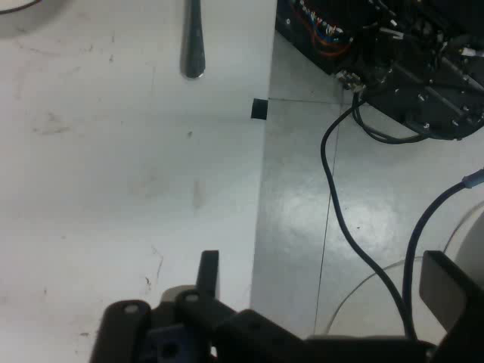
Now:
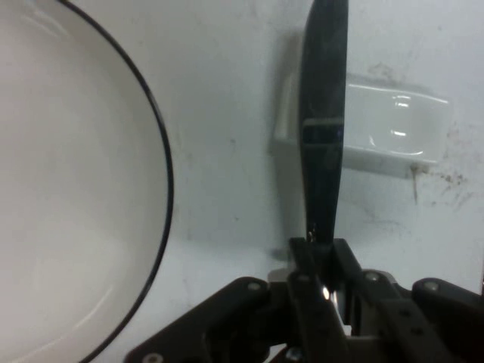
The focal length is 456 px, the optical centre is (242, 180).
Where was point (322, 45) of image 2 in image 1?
out of view
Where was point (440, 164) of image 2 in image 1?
out of view
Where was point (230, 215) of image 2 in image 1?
out of view
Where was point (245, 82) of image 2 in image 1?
out of view
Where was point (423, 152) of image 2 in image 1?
out of view
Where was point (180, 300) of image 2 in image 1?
out of view
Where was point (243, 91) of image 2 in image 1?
out of view
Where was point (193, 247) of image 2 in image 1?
out of view
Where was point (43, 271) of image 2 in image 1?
out of view
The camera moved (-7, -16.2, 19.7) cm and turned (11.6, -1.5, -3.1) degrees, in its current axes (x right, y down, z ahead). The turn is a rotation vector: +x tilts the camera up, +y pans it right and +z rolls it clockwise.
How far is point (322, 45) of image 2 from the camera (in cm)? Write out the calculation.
In image 1: out of view, so can't triangulate
Estimated depth ≈ 16.3 cm
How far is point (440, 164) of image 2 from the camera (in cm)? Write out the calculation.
In image 1: out of view, so can't triangulate
Estimated depth ≈ 22.8 cm
